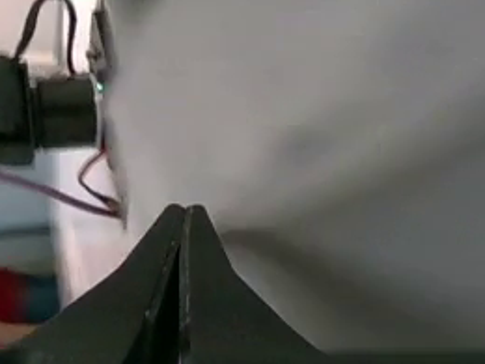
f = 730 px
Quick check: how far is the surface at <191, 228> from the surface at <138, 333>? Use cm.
4.6
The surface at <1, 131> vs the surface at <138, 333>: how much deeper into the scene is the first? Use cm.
47.3
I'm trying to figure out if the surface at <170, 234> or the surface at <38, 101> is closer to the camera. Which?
surface at <170, 234>
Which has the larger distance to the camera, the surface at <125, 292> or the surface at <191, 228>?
surface at <191, 228>
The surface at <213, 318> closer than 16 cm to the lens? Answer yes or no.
yes
